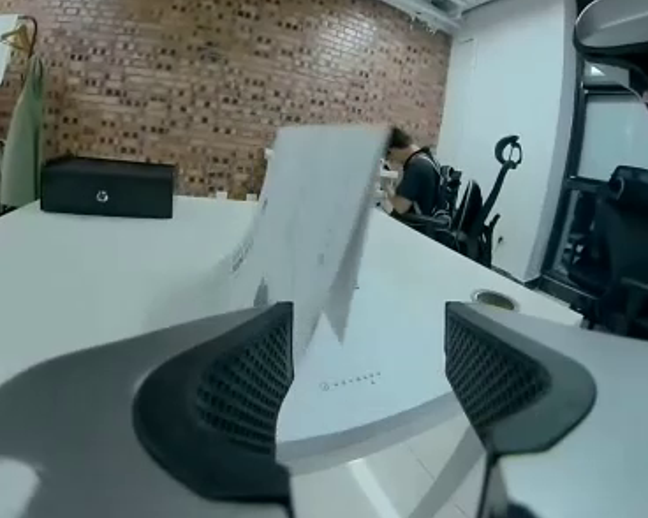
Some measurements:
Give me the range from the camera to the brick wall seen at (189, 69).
1.583 m from the camera.

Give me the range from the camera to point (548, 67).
1.204 m from the camera.

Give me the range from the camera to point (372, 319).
0.266 m from the camera.

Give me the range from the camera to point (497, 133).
1.799 m from the camera.

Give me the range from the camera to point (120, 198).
0.386 m from the camera.

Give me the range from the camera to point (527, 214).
1.700 m from the camera.

